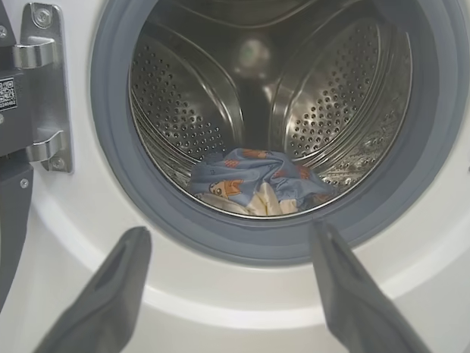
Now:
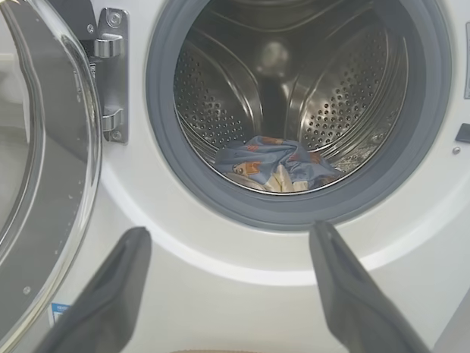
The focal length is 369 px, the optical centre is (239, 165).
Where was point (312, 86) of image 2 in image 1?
[297, 87]
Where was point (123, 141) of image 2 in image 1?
[68, 169]
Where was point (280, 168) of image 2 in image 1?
[264, 187]
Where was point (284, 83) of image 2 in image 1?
[266, 86]
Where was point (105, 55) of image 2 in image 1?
[30, 64]
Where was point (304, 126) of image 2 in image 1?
[289, 132]
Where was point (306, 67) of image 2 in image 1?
[290, 66]
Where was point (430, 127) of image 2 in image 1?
[443, 142]
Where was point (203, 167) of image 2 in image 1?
[171, 195]
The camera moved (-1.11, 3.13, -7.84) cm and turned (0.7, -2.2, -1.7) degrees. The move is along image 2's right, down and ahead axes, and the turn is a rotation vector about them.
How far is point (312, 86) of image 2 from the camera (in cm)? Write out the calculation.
Same point in image 1: (297, 87)
Lens distortion: small
Without the rotation = (297, 87) rotated by (-0.7, 2.2, 1.7) degrees = (314, 93)
Shift in y = 93 − 86 = 7 px, too small to triangulate
Depth by eye ≈ 71.0 cm
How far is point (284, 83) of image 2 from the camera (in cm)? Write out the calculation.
Same point in image 1: (266, 86)
Lens distortion: small
Without the rotation = (266, 86) rotated by (-0.7, 2.2, 1.7) degrees = (282, 91)
Shift in y = 91 − 83 = 8 px, too small to triangulate
Depth by eye ≈ 70.6 cm
